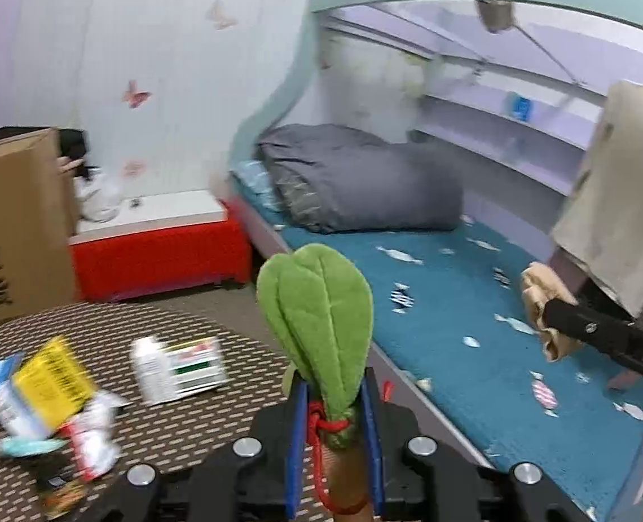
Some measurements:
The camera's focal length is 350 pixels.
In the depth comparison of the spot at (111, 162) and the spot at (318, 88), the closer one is the spot at (111, 162).
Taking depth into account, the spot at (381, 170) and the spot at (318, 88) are 0.7 m apart.
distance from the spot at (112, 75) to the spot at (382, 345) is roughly 1.5 m
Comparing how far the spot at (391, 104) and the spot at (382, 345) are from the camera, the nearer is the spot at (382, 345).
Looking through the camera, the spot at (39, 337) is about 0.3 m away.
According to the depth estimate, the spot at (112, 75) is 1.1 m from the camera.
